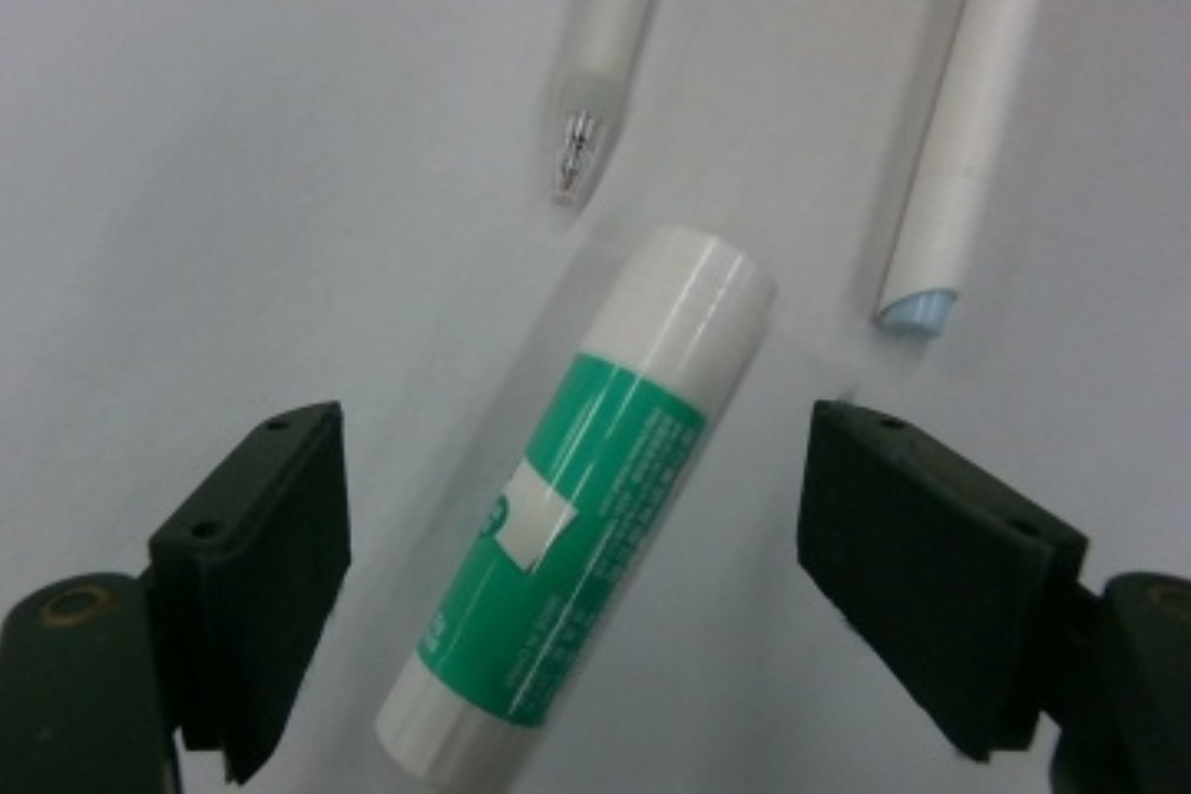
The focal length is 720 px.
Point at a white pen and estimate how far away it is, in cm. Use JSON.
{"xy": [597, 74], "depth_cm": 14.0}
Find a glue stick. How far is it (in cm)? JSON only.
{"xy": [673, 335], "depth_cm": 11.6}
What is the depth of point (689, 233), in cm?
11.8
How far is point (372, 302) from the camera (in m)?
0.14
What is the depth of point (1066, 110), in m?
0.14
